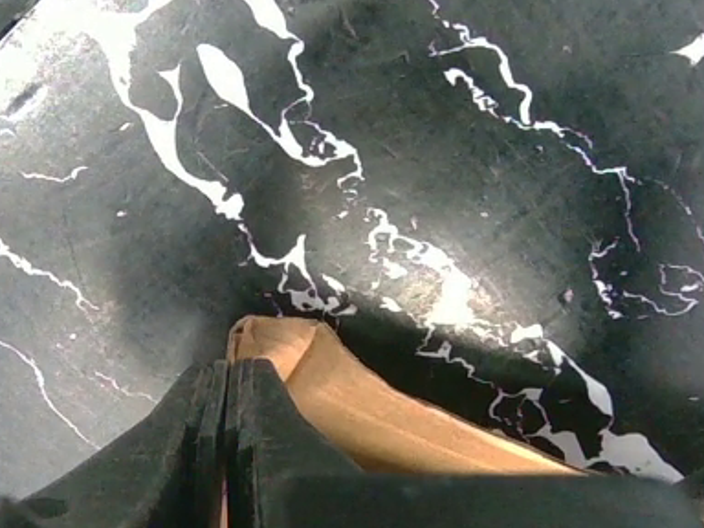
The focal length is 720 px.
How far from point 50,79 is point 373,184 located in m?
0.071

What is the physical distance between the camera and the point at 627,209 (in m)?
0.172

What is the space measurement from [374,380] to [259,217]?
4.7 cm

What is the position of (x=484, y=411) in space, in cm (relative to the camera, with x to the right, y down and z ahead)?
(3.3, 3.7, 18.4)

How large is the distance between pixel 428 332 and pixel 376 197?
0.036 metres

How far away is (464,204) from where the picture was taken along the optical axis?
165 mm

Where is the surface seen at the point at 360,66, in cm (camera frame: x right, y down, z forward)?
(0.1, -4.1, 15.2)

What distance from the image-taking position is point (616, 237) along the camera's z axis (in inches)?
6.85

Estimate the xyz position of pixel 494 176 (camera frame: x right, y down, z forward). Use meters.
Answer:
(0.031, -0.019, 0.164)

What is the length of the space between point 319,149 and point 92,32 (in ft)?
0.171

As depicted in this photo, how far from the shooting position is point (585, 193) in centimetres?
16.9

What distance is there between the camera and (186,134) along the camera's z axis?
15.0cm

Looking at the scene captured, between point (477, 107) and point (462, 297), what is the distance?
44mm

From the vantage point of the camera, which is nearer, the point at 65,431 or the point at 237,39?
the point at 237,39

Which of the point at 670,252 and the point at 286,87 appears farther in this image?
the point at 670,252

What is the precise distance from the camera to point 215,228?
0.157 m

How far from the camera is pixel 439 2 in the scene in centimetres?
15.0

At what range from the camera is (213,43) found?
145 millimetres

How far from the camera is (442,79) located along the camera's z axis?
0.156 meters

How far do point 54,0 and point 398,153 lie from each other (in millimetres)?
77
